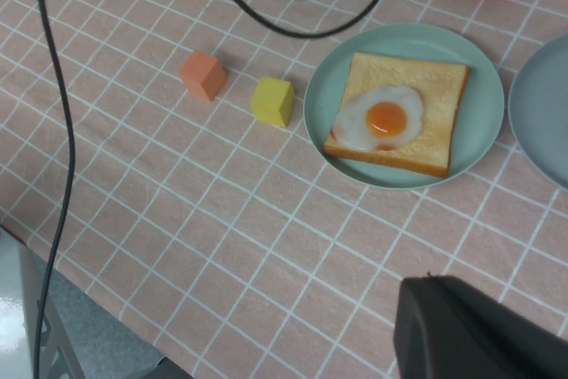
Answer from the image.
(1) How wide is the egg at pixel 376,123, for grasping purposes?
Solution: Best guess: 8.0 centimeters.
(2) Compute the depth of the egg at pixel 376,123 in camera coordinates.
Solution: Roughly 45.8 centimeters.
